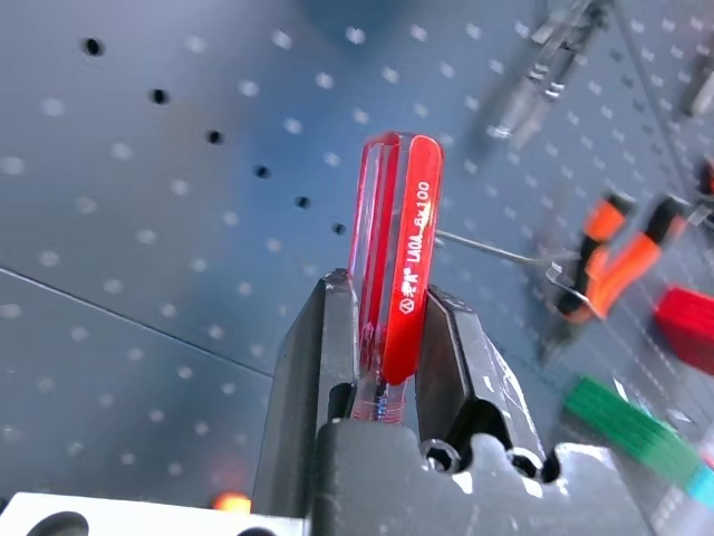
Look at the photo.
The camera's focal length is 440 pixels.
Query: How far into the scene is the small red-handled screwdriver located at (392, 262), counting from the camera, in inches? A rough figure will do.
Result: About 4 inches.
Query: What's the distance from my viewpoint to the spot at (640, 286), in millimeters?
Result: About 411 millimeters.
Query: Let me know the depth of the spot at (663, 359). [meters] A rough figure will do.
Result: About 0.48 meters.
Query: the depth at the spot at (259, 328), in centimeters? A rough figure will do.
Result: About 22 centimeters.
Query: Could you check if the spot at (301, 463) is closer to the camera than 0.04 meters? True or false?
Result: False.
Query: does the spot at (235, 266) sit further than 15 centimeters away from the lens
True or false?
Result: True.
